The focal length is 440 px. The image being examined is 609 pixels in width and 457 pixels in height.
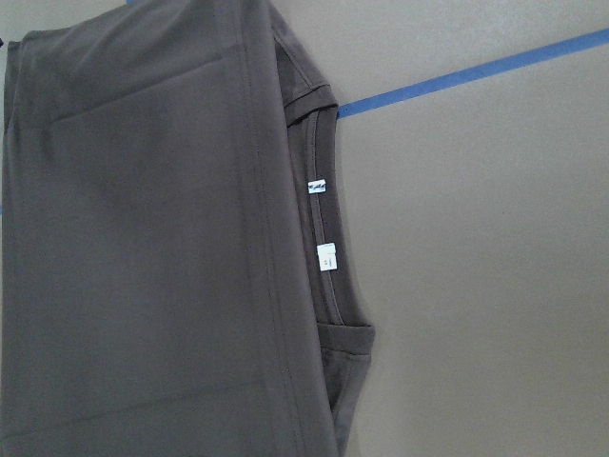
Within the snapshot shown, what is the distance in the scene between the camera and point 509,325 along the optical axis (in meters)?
0.28

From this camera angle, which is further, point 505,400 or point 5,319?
point 5,319

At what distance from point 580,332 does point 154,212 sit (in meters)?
0.32

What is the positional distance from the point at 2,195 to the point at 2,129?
2.95 inches

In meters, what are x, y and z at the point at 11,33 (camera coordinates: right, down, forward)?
(-0.319, -0.210, 0.475)

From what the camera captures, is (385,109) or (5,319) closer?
(385,109)

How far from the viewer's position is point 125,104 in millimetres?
405

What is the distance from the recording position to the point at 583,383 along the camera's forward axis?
0.26 meters

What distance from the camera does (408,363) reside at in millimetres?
291

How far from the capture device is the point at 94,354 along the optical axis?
0.37m

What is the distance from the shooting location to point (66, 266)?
1.292 ft

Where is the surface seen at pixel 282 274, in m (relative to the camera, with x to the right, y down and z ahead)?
(-0.017, 0.035, 0.323)

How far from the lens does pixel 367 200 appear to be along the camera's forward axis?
0.32 m

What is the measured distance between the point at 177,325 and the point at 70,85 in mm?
265

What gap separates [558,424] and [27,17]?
1.982ft

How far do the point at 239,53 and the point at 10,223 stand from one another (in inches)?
10.79

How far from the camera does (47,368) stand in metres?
0.38

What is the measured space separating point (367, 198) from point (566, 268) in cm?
13.4

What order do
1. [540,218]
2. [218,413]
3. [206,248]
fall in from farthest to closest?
[206,248], [218,413], [540,218]

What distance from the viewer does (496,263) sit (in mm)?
285

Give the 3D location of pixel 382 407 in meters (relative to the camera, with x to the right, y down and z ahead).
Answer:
(0.050, 0.120, 0.291)

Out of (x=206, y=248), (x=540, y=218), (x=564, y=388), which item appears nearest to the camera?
(x=564, y=388)

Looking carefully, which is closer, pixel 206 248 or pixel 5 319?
pixel 206 248
